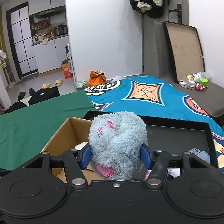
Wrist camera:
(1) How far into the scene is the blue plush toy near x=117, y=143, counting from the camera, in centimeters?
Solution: 11.1
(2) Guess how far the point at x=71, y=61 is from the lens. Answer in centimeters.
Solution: 163.2
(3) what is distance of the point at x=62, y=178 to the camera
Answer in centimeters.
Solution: 26.5
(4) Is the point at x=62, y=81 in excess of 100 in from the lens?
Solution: No
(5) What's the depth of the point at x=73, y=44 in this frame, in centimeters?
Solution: 128.8
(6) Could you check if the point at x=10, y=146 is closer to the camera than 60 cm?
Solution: Yes
